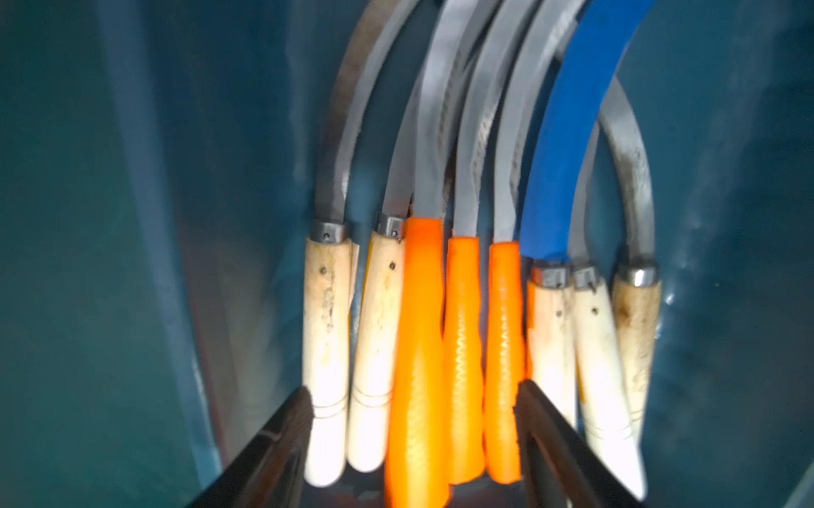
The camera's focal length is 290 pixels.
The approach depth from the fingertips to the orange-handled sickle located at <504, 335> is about 4.6 cm.
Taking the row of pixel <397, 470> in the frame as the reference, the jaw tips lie above it.
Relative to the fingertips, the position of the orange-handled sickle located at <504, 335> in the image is higher.
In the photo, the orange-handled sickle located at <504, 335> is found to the right of the gripper.
